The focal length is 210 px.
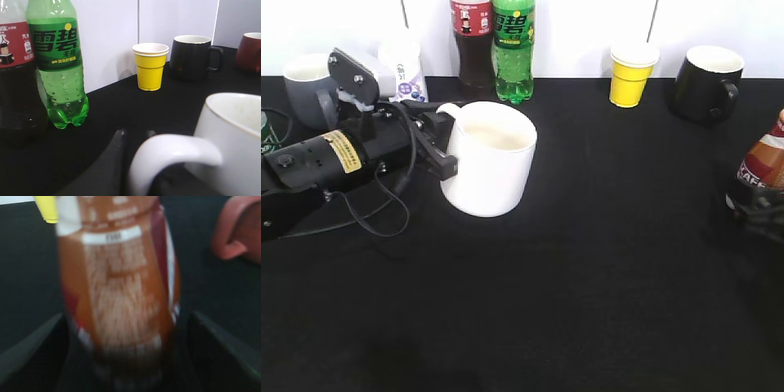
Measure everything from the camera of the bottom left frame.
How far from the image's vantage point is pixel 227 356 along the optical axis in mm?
79

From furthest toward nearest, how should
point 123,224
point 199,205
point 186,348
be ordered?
point 199,205 > point 186,348 > point 123,224

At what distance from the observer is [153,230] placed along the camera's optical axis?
6.5 centimetres

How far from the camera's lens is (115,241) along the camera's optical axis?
2.48 inches

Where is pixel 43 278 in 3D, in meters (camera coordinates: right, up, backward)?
(-0.082, 0.015, -0.195)

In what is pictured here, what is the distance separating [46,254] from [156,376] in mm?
174

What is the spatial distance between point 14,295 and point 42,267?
0.040 m

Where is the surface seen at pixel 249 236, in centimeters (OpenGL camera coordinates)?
(9.9, 4.8, -17.1)

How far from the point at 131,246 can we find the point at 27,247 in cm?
21.0

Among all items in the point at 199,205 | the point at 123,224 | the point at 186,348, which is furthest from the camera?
the point at 199,205

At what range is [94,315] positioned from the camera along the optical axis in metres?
0.079

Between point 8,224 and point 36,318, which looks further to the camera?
point 8,224

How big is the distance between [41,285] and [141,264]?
0.147 m

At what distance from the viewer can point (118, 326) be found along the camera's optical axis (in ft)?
0.262

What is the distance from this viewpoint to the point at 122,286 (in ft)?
0.234

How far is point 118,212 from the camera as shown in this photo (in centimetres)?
5.9

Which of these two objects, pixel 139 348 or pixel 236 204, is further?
pixel 236 204

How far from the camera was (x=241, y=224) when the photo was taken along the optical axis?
0.172 metres

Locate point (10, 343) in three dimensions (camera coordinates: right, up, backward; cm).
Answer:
(-8.6, -3.5, -15.0)

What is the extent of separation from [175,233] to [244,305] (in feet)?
0.358

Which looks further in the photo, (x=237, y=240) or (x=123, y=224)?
(x=237, y=240)

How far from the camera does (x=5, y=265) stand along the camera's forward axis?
0.702ft
